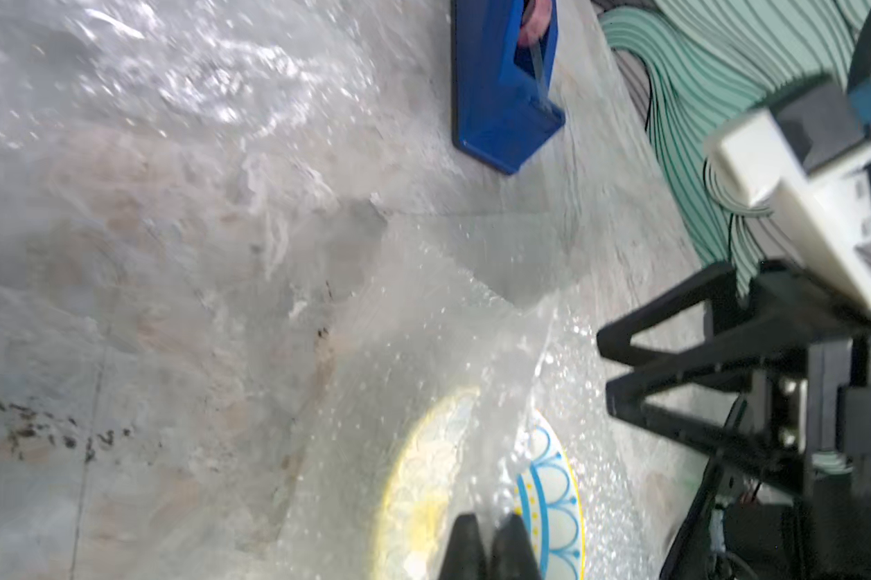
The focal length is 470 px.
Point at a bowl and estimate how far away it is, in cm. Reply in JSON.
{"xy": [549, 525], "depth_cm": 24.2}
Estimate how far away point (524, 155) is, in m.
0.356
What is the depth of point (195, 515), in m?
0.181
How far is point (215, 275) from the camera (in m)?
0.210
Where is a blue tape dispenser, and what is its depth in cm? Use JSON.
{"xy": [504, 72], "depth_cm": 32.8}
